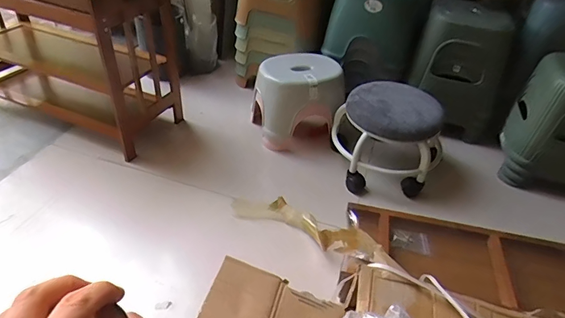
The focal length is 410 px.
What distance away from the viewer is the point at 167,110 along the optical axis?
1407 millimetres

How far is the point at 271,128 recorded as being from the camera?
4.398 feet

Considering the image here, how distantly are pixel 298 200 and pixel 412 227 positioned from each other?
1.242 ft

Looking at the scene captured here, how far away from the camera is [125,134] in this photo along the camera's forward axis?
47.10 inches

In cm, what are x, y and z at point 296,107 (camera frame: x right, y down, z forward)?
(4.5, -16.9, 131.9)

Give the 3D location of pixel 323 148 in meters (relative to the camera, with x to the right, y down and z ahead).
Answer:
(0.142, -0.037, 1.420)

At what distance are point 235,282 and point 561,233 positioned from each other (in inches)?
43.42

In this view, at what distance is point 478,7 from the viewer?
1305 mm

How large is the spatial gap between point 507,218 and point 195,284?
1.062m

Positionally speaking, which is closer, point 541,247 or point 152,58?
point 541,247

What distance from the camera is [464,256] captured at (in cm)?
96.4

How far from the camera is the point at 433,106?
1197 mm

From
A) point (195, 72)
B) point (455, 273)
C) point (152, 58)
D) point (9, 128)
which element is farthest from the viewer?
point (195, 72)

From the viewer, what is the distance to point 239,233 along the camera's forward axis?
3.500 ft

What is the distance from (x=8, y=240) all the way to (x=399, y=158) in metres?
1.117

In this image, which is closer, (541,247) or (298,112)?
(541,247)

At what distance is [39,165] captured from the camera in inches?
47.94

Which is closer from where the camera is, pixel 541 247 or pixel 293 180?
pixel 541 247

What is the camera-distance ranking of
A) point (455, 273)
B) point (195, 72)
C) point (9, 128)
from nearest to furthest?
point (455, 273), point (9, 128), point (195, 72)

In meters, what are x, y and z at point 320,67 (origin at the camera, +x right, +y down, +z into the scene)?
(0.125, -0.298, 1.327)

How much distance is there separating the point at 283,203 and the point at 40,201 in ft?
2.179

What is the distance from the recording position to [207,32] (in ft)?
5.537

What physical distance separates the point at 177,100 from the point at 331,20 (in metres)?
0.600
